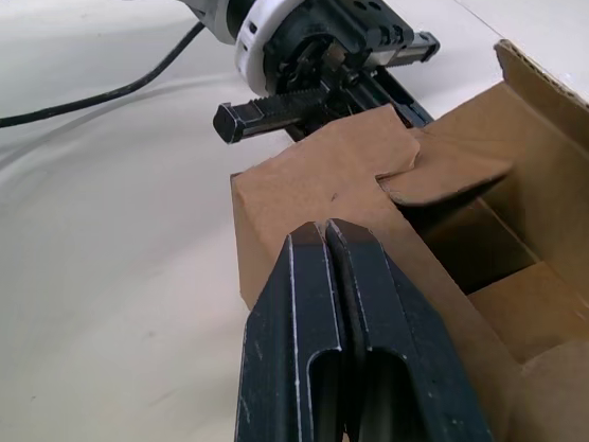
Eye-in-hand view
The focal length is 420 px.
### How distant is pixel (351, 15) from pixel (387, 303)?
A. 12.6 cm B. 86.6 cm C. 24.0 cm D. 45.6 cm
A

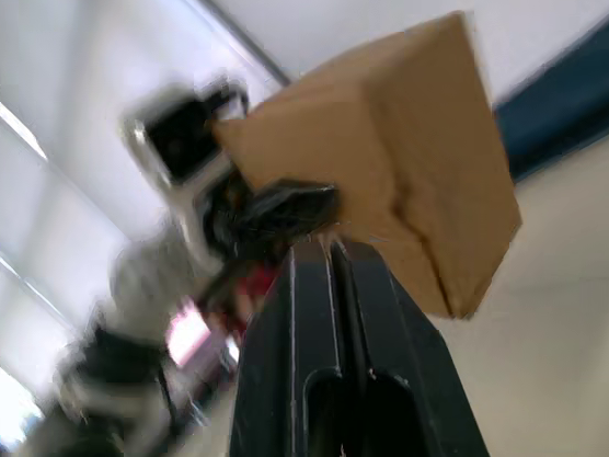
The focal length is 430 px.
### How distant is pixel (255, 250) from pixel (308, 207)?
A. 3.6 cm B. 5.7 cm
B

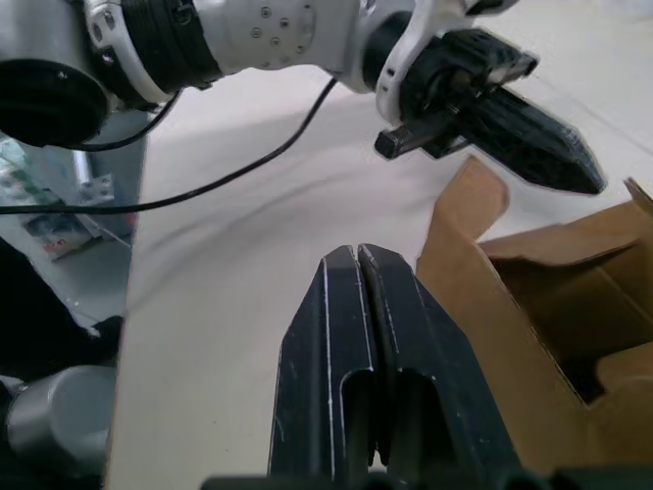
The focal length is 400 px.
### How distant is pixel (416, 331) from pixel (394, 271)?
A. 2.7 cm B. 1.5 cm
B

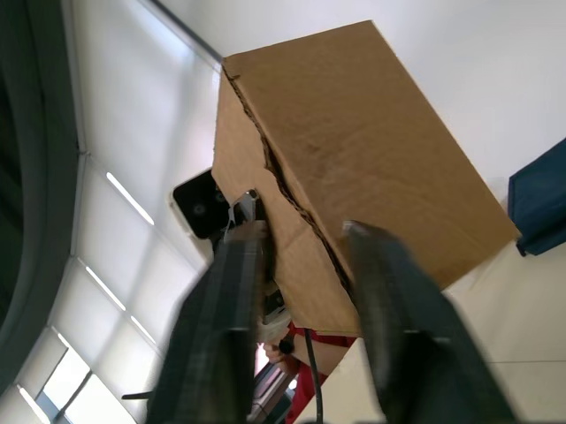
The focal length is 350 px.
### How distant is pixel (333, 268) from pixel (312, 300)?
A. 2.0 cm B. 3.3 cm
B

